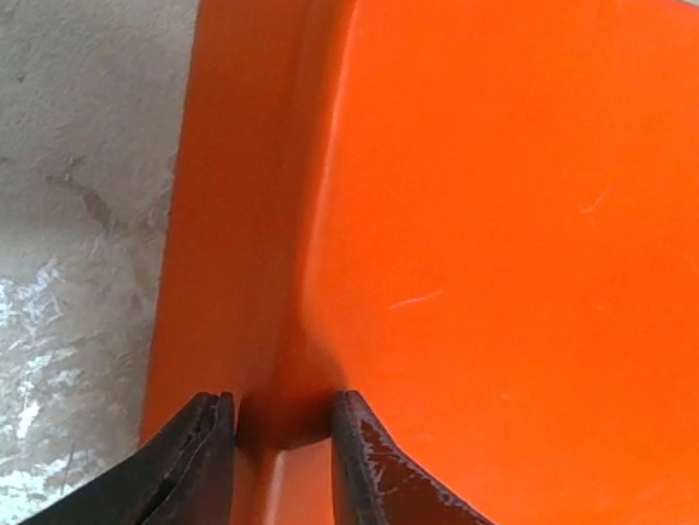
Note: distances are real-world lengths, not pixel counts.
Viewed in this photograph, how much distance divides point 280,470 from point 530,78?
0.092 meters

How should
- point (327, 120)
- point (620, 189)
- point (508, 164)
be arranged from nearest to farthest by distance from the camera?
1. point (327, 120)
2. point (508, 164)
3. point (620, 189)

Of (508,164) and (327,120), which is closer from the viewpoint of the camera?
(327,120)

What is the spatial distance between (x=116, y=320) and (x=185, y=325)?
0.023 meters

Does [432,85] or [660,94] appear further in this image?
[660,94]

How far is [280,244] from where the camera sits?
137 millimetres

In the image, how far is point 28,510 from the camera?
0.186 metres

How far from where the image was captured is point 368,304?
0.476 ft

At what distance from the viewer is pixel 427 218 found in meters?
0.148

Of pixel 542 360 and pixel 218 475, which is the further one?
pixel 542 360

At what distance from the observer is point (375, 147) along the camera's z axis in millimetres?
136

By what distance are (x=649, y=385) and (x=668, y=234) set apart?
4.5cm

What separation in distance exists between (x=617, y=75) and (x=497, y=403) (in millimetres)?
79

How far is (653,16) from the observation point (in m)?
0.166

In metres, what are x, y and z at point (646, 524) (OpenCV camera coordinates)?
(0.091, 0.081, 0.229)

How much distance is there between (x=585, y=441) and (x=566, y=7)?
0.370ft

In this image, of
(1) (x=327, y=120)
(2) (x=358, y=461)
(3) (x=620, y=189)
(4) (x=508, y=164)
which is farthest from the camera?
(3) (x=620, y=189)

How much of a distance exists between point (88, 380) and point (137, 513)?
110 millimetres

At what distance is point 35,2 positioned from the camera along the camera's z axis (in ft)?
0.492

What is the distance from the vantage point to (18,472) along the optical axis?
0.595 ft

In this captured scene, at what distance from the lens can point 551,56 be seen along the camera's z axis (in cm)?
15.3

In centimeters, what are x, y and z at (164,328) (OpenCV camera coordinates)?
(-4.6, 1.7, 18.3)

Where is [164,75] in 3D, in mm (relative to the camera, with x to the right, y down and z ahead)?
(-43, -43, 171)
